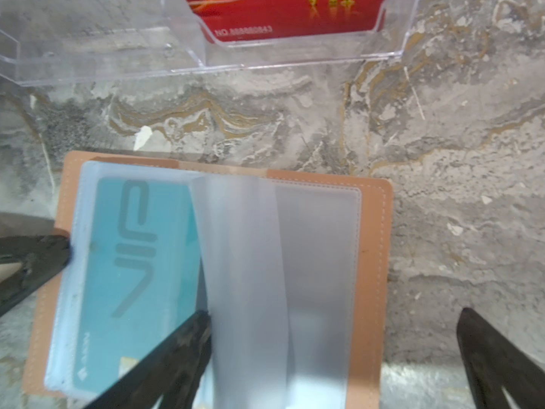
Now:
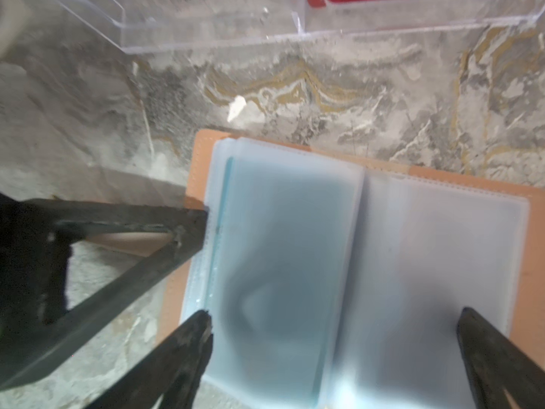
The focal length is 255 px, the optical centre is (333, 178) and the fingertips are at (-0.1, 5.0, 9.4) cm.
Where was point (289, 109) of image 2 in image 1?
[194, 137]
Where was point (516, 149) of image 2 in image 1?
[393, 163]
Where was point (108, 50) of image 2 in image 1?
[2, 84]
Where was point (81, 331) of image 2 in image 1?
out of view
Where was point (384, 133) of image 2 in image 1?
[283, 155]
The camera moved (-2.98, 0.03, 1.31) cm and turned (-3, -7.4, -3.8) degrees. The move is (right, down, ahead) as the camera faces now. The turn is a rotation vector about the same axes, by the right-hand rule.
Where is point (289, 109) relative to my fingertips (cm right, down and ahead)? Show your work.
Same point in image 1: (194, 137)
Lens distortion: small
With the camera's turn undone = (194, 137) rotated by (3, 7.4, 3.8) degrees = (236, 118)
Shift in x = 236 - 289 = -53 px
Pixels from centre = 236 - 333 = -97 px
Depth = (focal length * move right - pixels from centre * move ahead) / shift = (255 * (-2.98) - (-97) * 1.31) / (-53) = (-759.9 - (-127.07)) / (-53) = -632.83 / (-53) = 11.9 cm
Right of the camera ≈ -2.1 cm
Down from the camera ≈ -3.0 cm
From the fingertips = (right, down, depth) - fingertips = (-2.1, -3.0, 11.9) - (-0.1, 5.0, 9.4) = (-2.0, -8.0, 2.5) cm
Between the fingers? no
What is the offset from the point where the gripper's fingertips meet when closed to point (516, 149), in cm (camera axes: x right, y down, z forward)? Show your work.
Same point in image 1: (393, 163)
Lens distortion: small
With the camera's turn undone = (393, 163) rotated by (3, 7.4, 3.8) degrees = (431, 154)
Shift in x = 431 - 516 = -85 px
Pixels from centre = 431 - 333 = 98 px
Depth = (focal length * move right - pixels from centre * move ahead) / shift = (255 * (-2.98) - 98 * 1.31) / (-85) = (-759.9 - 128.38) / (-85) = -888.28 / (-85) = 10.5 cm
Right of the camera = (x - centre x) * depth / focal length = (516 - 333) * 10.5 / 255 = 7.5 cm
Down from the camera = (y - centre y) * depth / focal length = (149 - 178) * 10.5 / 255 = -1.2 cm
From the fingertips = (right, down, depth) - fingertips = (7.5, -1.2, 10.5) - (-0.1, 5.0, 9.4) = (7.6, -6.2, 1.1) cm
Between the fingers? no
